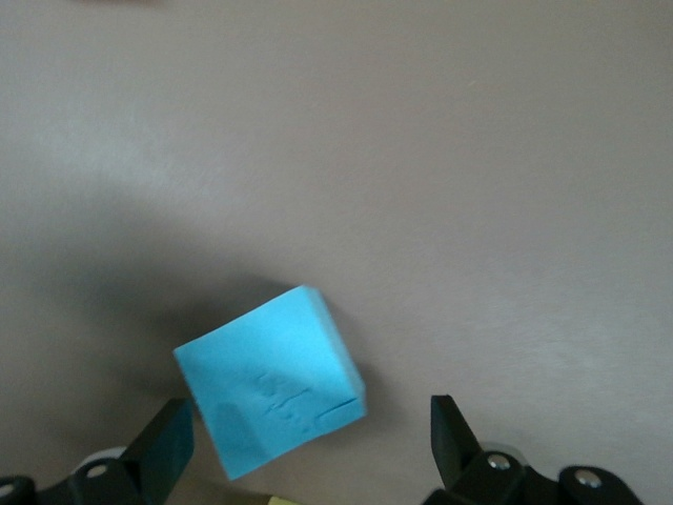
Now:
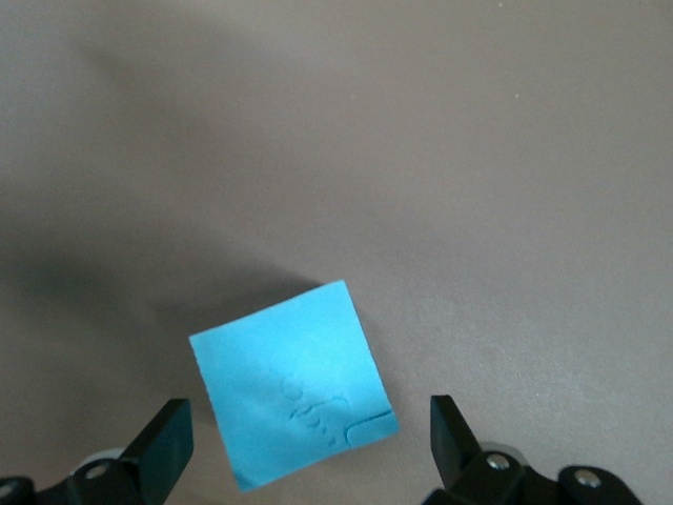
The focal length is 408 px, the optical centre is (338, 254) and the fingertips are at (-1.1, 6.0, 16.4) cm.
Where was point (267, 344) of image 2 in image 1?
[242, 348]
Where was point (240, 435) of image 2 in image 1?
[224, 431]
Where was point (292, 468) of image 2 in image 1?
[271, 457]
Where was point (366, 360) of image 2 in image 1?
[330, 355]
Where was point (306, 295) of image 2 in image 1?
[273, 301]
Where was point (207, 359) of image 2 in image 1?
[191, 366]
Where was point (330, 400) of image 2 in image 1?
[302, 393]
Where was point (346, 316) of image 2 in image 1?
[308, 317]
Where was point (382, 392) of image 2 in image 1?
[347, 382]
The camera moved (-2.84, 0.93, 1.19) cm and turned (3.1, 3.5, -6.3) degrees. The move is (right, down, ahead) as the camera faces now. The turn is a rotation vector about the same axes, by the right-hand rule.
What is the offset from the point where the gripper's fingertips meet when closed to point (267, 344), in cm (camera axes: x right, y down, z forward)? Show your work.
Same point in image 1: (242, 348)
Lens distortion: small
Corrected for the turn = (242, 348) rotated by (-3.1, -3.5, 6.3) degrees = (202, 360)
Shift in x = 202 - 267 = -65 px
Pixels from centre = 202 - 338 = -136 px
Depth = (focal length × move right - pixels from centre × move ahead) / shift = (408 × (-2.84) - (-136) × 1.19) / (-65) = (-1158.72 - (-161.84)) / (-65) = -996.88 / (-65) = 15.3 cm
Right of the camera = (x - centre x) × depth / focal length = (267 - 338) × 15.3 / 408 = -2.7 cm
Down from the camera = (y - centre y) × depth / focal length = (344 - 254) × 15.3 / 408 = 3.4 cm
From the fingertips = (right, down, depth) - fingertips = (-2.7, 3.4, 15.3) - (-1.1, 6.0, 16.4) = (-1.6, -2.6, -1.1) cm
Would the fingertips close on that exact spot? no
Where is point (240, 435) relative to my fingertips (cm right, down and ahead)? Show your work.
Same point in image 1: (224, 431)
Lens distortion: small
Corrected for the turn = (224, 431) rotated by (-3.1, -3.5, 6.3) degrees = (172, 446)
Shift in x = 172 - 240 = -68 px
Pixels from centre = 172 - 338 = -166 px
Depth = (focal length × move right - pixels from centre × move ahead) / shift = (408 × (-2.84) - (-166) × 1.19) / (-68) = (-1158.72 - (-197.54)) / (-68) = -961.18 / (-68) = 14.1 cm
Right of the camera = (x - centre x) × depth / focal length = (240 - 338) × 14.1 / 408 = -3.4 cm
Down from the camera = (y - centre y) × depth / focal length = (435 - 254) × 14.1 / 408 = 6.3 cm
From the fingertips = (right, down, depth) - fingertips = (-3.4, 6.3, 14.1) - (-1.1, 6.0, 16.4) = (-2.3, 0.3, -2.3) cm
Would the fingertips close on that exact spot? maybe
